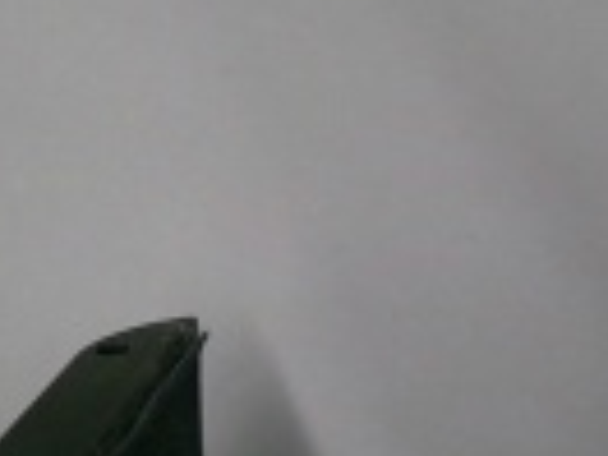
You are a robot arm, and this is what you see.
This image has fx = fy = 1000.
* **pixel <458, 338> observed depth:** 11.6 cm
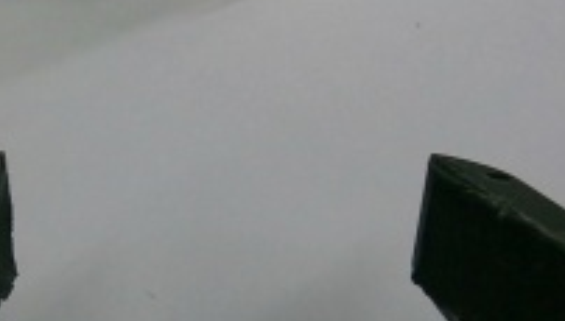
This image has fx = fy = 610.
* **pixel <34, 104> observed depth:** 21.6 cm
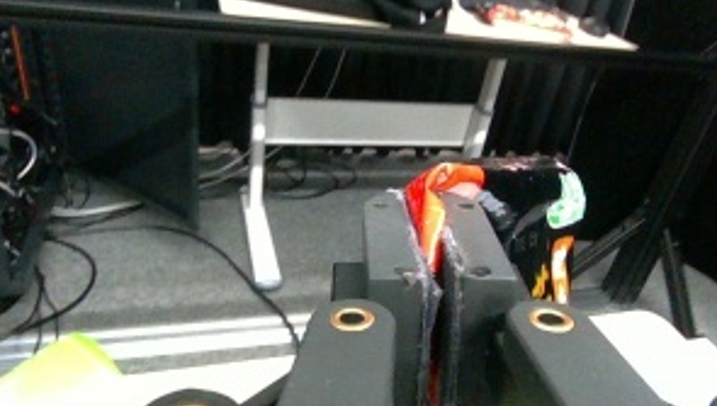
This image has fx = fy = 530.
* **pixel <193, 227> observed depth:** 143.0 cm
